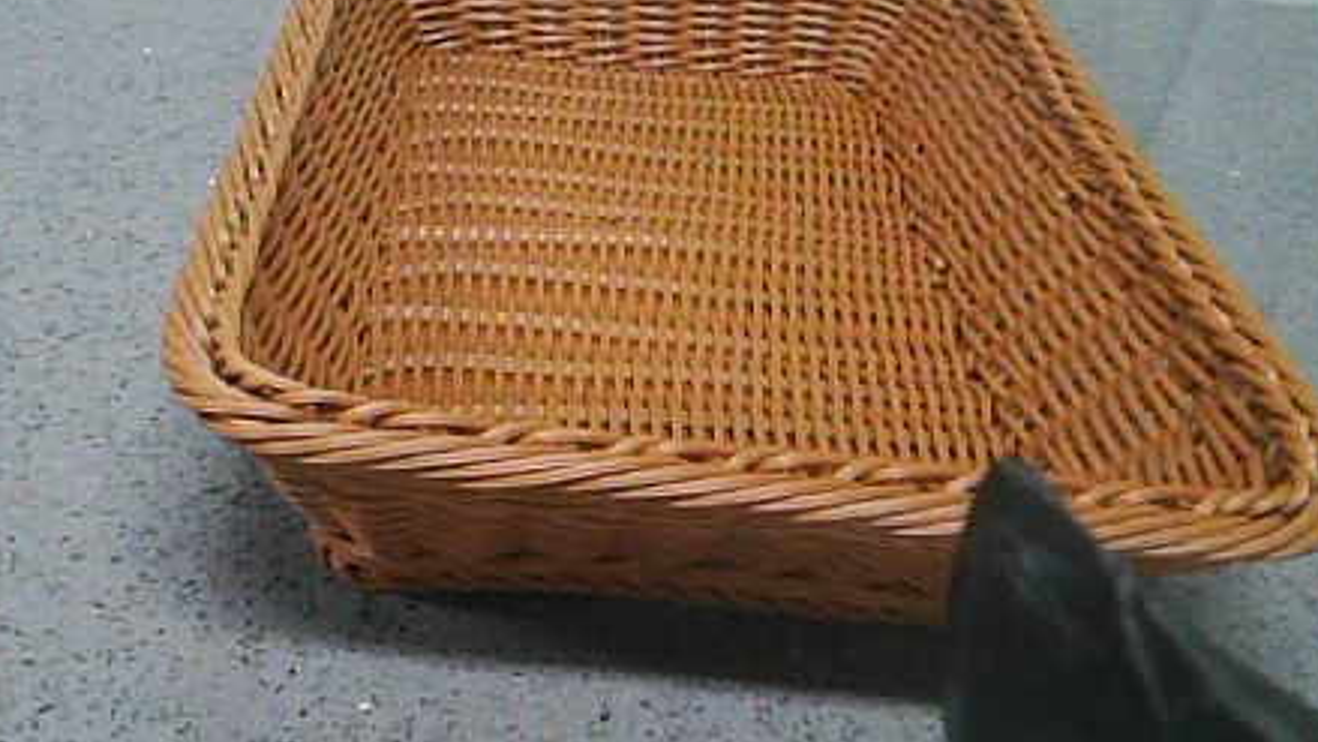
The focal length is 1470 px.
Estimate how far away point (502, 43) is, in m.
0.553
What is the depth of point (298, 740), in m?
0.293
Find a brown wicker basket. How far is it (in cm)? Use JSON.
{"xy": [652, 241], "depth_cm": 45.0}
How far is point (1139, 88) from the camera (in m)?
0.618
